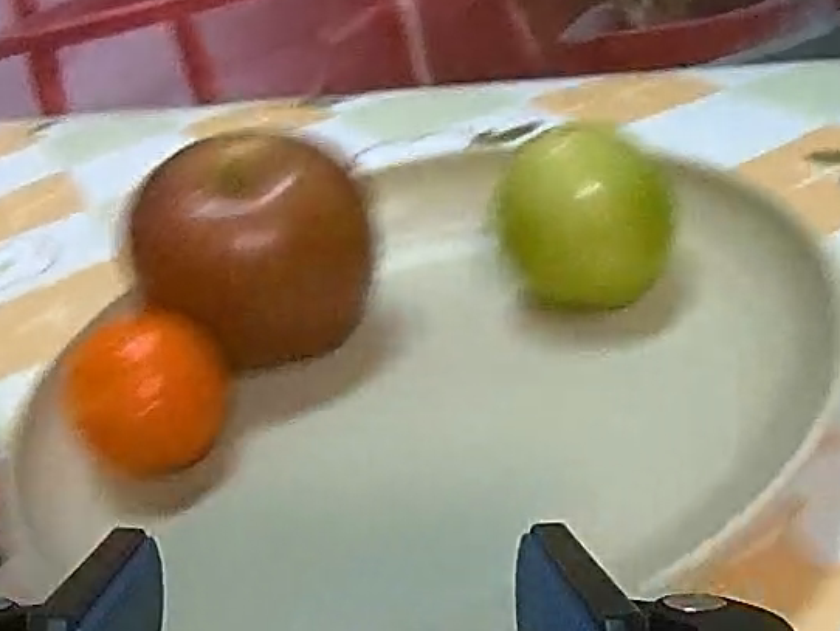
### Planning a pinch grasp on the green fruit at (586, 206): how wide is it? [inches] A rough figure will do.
Probably around 2 in.

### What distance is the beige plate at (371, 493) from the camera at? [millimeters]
Close to 255 mm.

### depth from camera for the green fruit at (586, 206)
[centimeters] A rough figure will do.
About 27 cm from the camera.

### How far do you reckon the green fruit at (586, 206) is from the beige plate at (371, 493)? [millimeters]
roughly 85 mm

